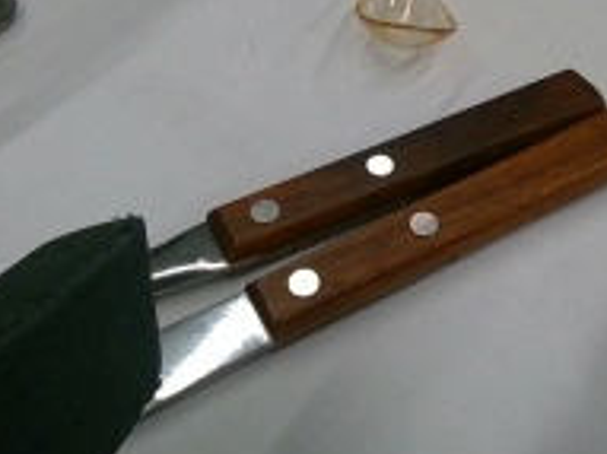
Which is closer to the camera if you compare the surface at (583, 373) and the surface at (141, 93)? Reply in plain English.
=> The surface at (583, 373) is closer.
Determine whether the surface at (411, 430) is positioned at a distance of less than 200 millimetres from the camera. (yes/no)
=> yes
Straight-line distance, the surface at (382, 357) to the surface at (141, 93)? Reply in plain English.
=> Just about 92 millimetres.
Let me know the depth of the surface at (395, 442). Reply in plain English.
=> I'd say 126 millimetres.
